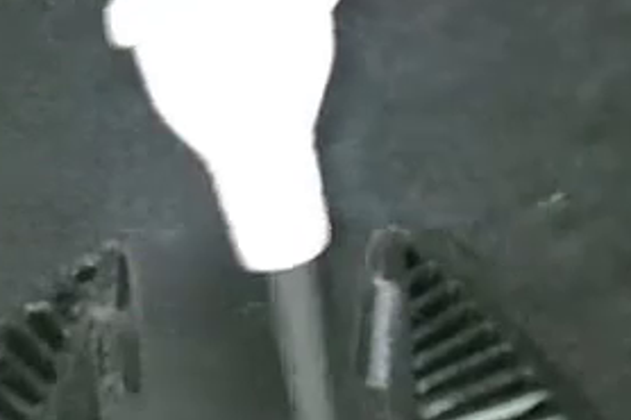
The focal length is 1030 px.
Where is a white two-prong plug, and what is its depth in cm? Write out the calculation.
Pixel: (228, 32)
Edge pixels: (113, 41), (332, 54)
Apparent span = √((332 − 113)² + (54 − 41)²) = 219 px
Actual span ≈ 2.6 cm
Distance from the camera = focal length × actual span ÷ apparent span = 1030 × 2.6 ÷ 219 = 12.2 cm
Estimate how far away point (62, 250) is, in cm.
14.5
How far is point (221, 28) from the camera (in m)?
0.113
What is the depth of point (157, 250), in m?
0.142
